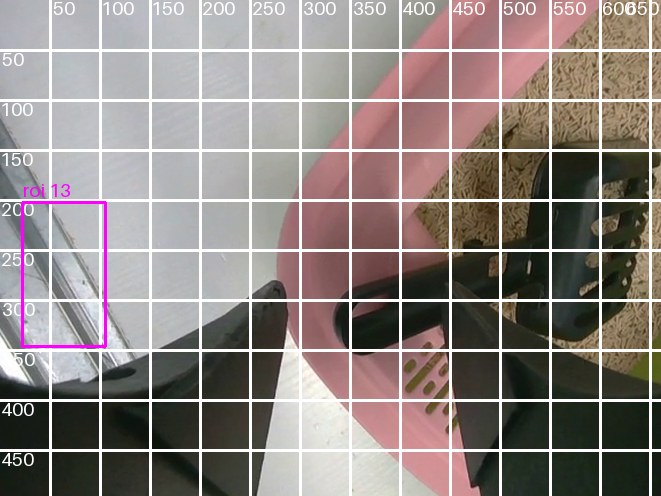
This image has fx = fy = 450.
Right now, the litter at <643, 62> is 24 centimeters from the gripper tips.
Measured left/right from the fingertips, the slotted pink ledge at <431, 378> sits 3 centimeters right.
